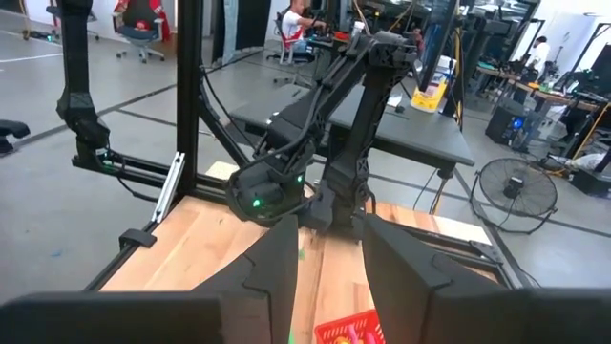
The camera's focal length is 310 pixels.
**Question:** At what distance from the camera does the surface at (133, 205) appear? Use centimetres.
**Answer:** In this image, the depth of the surface at (133, 205) is roughly 187.7cm.

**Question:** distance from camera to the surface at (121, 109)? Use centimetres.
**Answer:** The range from the camera to the surface at (121, 109) is 309.8cm.

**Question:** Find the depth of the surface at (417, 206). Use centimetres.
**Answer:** In this image, the depth of the surface at (417, 206) is roughly 249.7cm.

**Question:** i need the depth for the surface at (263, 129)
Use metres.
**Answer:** The distance from the camera to the surface at (263, 129) is 1.009m.

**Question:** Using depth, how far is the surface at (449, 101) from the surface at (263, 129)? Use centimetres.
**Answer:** A string stretched from the surface at (449, 101) to the surface at (263, 129) would measure 79.2cm.

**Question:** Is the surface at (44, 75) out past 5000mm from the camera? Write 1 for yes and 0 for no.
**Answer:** 0

